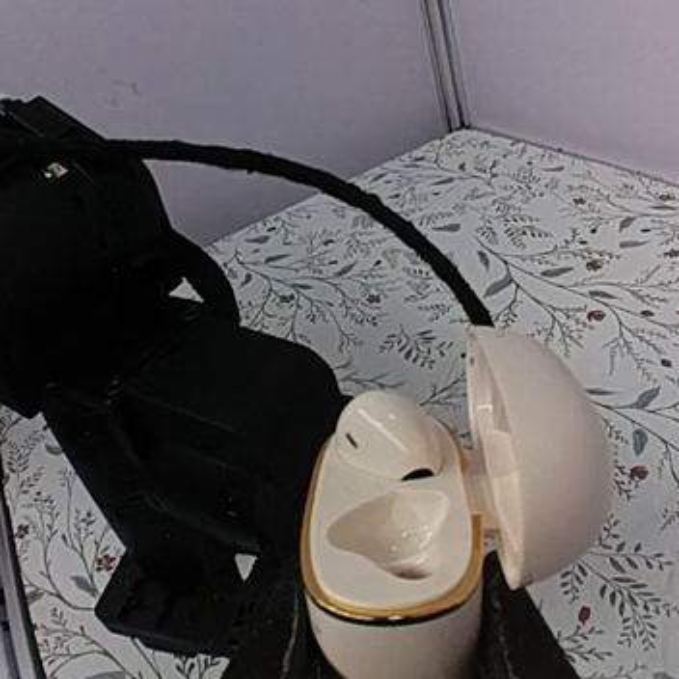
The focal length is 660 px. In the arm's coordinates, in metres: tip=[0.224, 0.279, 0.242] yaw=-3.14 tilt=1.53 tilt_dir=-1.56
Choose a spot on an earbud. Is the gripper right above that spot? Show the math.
Earbud: pixel (388, 438)
Spot straight below the gripper: (396, 579)
Offset right in the picture ≈ 0.004 m
Offset up in the picture ≈ 0.006 m
Picture right, in the arm's axes = (cos(yaw), sin(yaw)) = (cos(-3.14), sin(-3.14)) = (-1.000, -0.002)
Picture up, in the arm's axes = (-sin(yaw), cos(yaw)) = (0.002, -1.000)
Move = offset right × picture right + offset up × picture up = 0.004 × (-1.000, -0.002) + 0.006 × (0.002, -1.000) = (-0.004, -0.006) m
Target = tip + move = (0.224, 0.279) + (-0.004, -0.006) = (0.220, 0.273) m
Distance to move = √((-0.004)² + (-0.006)²) = 0.007 m
Lined up (within 0.02 m)? 0.007 < 0.02, so yes
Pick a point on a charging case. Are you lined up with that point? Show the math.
Charging case: pixel (406, 508)
Spot straight below the gripper: (396, 579)
Offset right in the picture ≈ 0.006 m
Offset up in the picture ≈ -0.004 m
Picture right, in the arm's axes = (cos(yaw), sin(yaw)) = (cos(-3.14), sin(-3.14)) = (-1.000, -0.002)
Picture up, in the arm's axes = (-sin(yaw), cos(yaw)) = (0.002, -1.000)
Move = offset right × picture right + offset up × picture up = 0.006 × (-1.000, -0.002) + (-0.004) × (0.002, -1.000) = (-0.006, 0.004) m
Target = tip + move = (0.224, 0.279) + (-0.006, 0.004) = (0.218, 0.283) m
Distance to move = √((-0.006)² + 0.004²) = 0.007 m
Lined up (within 0.02 m)? 0.007 < 0.02, so yes
